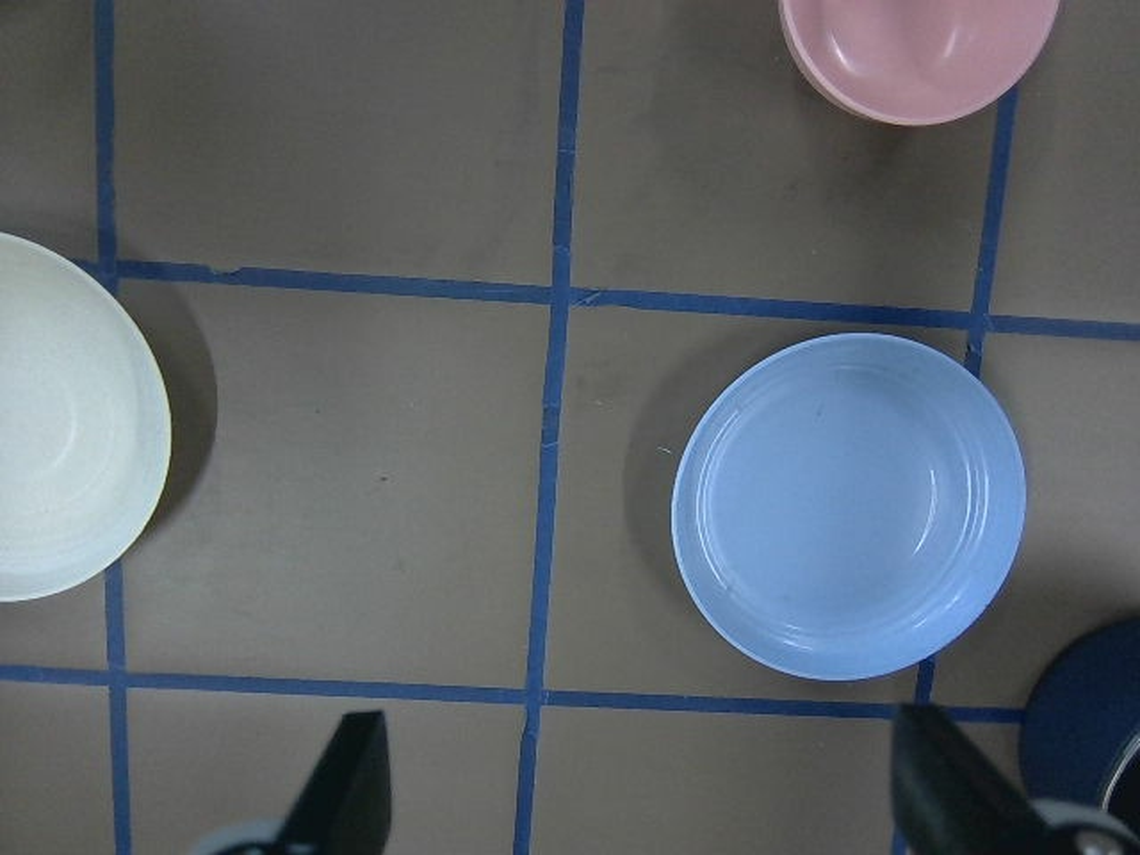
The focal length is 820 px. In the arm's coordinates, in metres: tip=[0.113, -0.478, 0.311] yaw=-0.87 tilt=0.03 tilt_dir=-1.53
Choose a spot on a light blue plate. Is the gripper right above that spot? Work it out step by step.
Light blue plate: at (850, 506)
Where the gripper would land: (582, 466)
Gap right in the image ≈ 0.156 m
Gap up in the image ≈ -0.027 m
Image right, in the arm's axes = (cos(yaw), sin(yaw)) = (cos(-0.87), sin(-0.87)) = (0.645, -0.764)
Image up, in the arm's axes = (-sin(yaw), cos(yaw)) = (0.764, 0.645)
Move = gap right * image right + gap up * image up = 0.156 * (0.645, -0.764) + (-0.027) * (0.764, 0.645) = (0.080, -0.137) m
New position = tip + move = (0.113, -0.478) + (0.080, -0.137) = (0.193, -0.615) m
Distance to move = sqrt(0.080^2 + (-0.137)^2) = 0.159 m
Lined up (within 0.02 m)? 0.159 >= 0.02, so no
